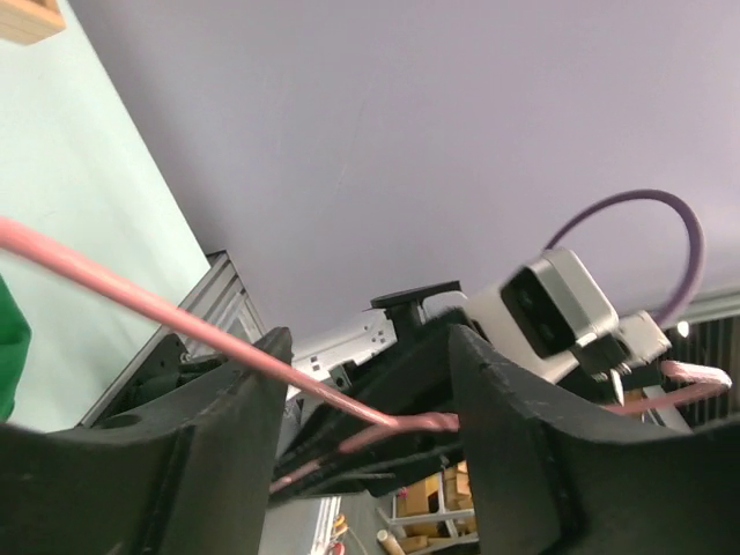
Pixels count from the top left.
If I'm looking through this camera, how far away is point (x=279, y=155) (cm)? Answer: 67.5 cm
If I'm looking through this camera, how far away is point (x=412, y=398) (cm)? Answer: 21.5 cm
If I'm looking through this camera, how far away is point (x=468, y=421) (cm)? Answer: 11.8 cm
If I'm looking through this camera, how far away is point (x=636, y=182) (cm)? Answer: 66.1 cm
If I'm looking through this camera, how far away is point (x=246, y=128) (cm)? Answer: 65.8 cm
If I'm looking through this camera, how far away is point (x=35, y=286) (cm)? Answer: 41.7 cm
